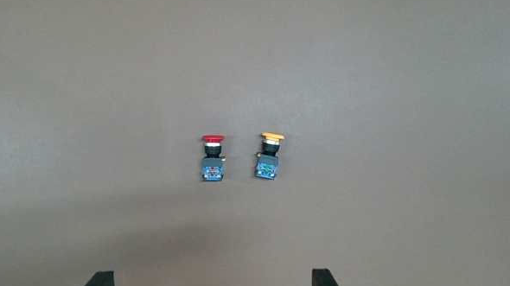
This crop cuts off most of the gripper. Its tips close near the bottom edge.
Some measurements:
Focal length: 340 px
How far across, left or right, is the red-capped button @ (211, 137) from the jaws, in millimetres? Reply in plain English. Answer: The left-right offset of the red-capped button @ (211, 137) with respect to the end effector is 26 millimetres left.
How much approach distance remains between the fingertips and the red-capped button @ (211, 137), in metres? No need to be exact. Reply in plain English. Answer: For the fingertips to be even with the red-capped button @ (211, 137), the arm must advance 0.42 metres.
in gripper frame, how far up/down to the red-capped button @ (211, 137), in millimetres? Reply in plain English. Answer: The up/down offset of the red-capped button @ (211, 137) from the tool axis, in the tool frame, is 40 millimetres up.
